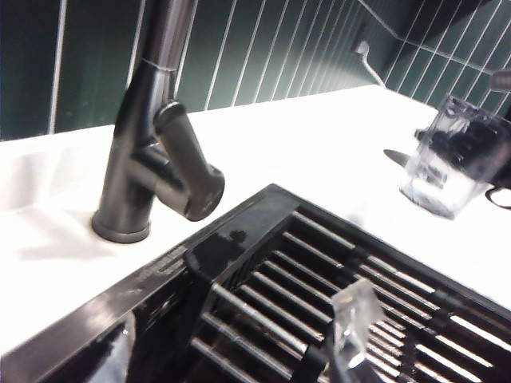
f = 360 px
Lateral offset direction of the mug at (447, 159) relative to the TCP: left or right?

Right.

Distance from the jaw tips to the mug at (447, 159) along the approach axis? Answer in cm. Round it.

~27 centimeters.

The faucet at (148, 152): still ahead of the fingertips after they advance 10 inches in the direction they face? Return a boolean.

False

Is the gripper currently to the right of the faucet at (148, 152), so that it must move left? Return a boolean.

True

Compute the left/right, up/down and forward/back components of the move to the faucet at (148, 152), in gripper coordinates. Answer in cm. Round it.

Left by 7 centimeters, down by 2 centimeters, forward by 18 centimeters.

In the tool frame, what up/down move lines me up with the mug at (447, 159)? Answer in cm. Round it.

Down by 7 centimeters.

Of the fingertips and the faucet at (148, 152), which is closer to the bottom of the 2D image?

The fingertips.

